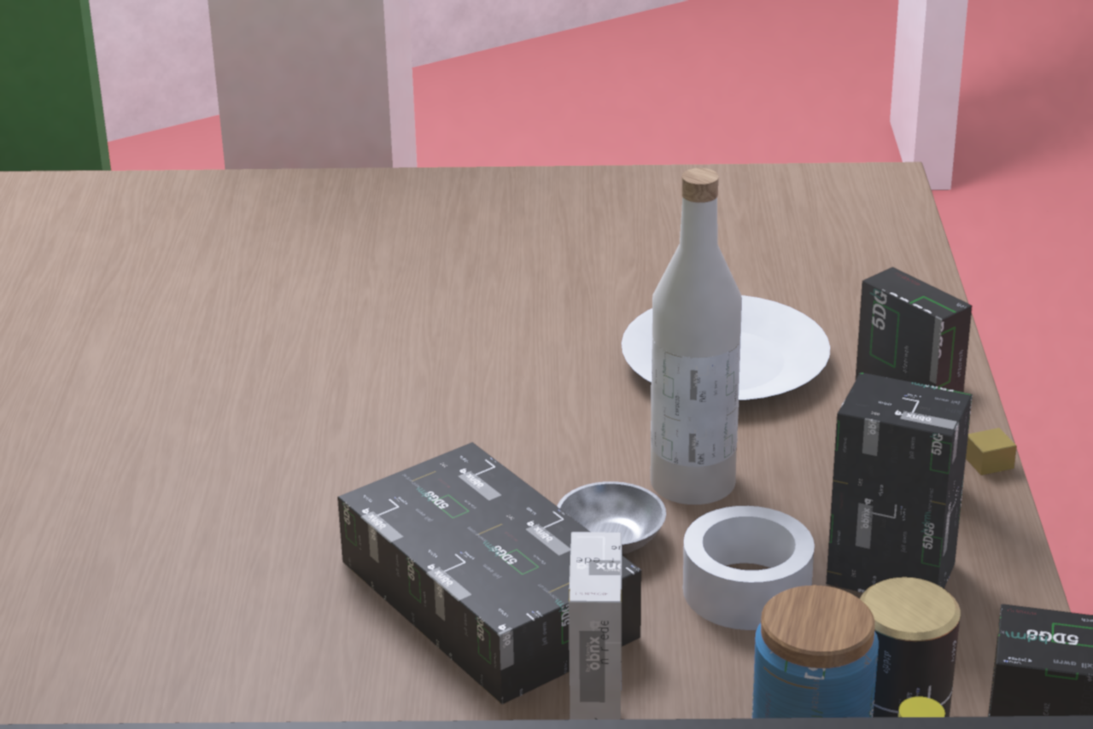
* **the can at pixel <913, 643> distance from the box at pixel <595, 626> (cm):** 24
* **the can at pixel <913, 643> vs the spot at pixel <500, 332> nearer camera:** can at pixel <913, 643>
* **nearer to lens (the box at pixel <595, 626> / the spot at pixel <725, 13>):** box at pixel <595, 626>
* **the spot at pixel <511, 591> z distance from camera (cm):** 167
